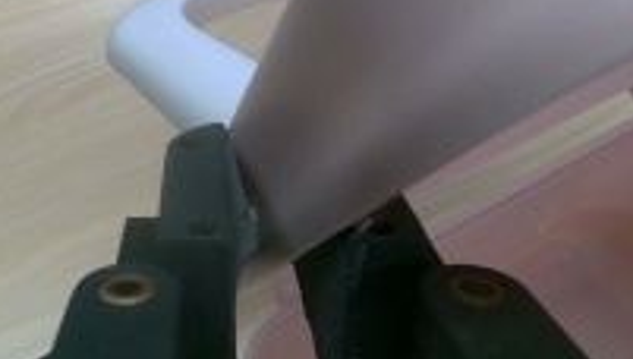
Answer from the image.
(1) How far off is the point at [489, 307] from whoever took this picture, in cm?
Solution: 7.5 centimetres.
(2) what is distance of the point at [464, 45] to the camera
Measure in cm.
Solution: 6.8 centimetres.
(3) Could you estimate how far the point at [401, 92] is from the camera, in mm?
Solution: 73 millimetres.
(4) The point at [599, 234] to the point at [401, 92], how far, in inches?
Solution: 12.4 inches.
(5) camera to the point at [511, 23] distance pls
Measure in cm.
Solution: 6.6 centimetres.
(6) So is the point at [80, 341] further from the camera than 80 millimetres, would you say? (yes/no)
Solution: No.
